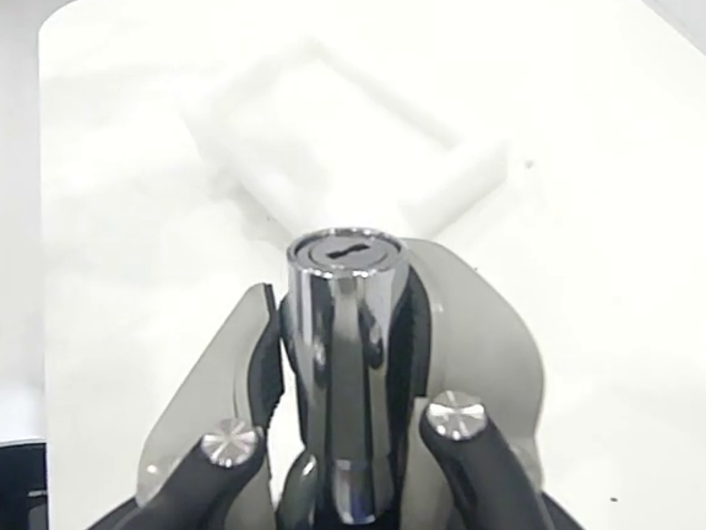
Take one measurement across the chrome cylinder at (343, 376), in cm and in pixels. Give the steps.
True size ≈ 5.6 cm
Edges: (340, 520), (347, 229)
Apparent size = √((347 − 340)² + (520 − 229)²) = 291 px
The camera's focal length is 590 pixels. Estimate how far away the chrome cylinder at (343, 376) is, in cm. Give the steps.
Depth = focal length × true size ÷ apparent size = 590 × 5.6 ÷ 291 = 11.4 cm
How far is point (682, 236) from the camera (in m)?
0.402
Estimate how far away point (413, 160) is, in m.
0.475
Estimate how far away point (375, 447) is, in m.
0.110
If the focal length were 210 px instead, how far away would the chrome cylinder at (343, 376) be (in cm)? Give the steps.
Depth = focal length × true size ÷ apparent size = 210 × 5.6 ÷ 291 = 4.0 cm
